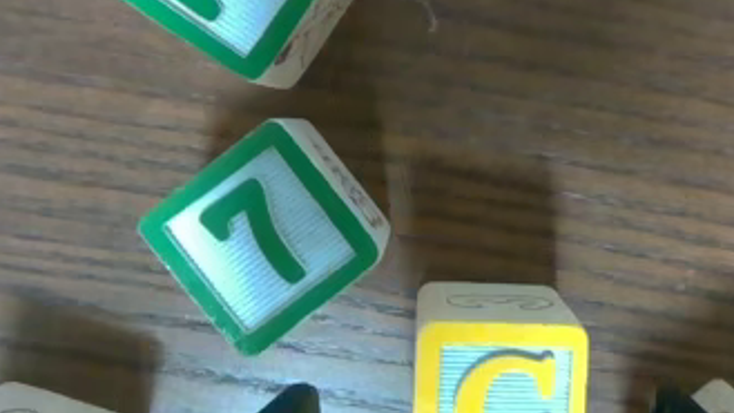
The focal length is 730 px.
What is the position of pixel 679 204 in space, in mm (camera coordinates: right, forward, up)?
(66, 147, 0)

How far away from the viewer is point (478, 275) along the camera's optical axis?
15.2cm

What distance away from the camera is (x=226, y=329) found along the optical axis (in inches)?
4.92

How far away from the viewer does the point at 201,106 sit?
0.500 feet

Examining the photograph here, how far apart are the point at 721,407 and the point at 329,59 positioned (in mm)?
106

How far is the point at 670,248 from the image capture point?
148 millimetres

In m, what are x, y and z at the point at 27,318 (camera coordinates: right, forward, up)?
(-0.068, 0.160, -0.022)

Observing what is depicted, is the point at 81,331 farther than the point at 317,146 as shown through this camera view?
Yes

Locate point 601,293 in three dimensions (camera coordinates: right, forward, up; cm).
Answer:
(5.0, 15.0, -1.9)

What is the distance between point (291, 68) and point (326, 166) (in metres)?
0.020

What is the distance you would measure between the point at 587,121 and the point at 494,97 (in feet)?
0.067

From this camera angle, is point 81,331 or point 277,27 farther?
point 81,331

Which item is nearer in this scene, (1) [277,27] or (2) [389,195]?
(1) [277,27]

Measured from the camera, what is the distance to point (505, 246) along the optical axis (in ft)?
0.494

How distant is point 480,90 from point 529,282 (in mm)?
42

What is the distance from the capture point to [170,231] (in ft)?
0.409

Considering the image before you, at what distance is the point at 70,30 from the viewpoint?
6.01 inches

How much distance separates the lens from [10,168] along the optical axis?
6.17 inches

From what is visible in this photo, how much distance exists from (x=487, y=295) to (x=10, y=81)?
104 millimetres

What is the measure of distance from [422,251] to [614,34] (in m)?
0.060

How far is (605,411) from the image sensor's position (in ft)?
0.501
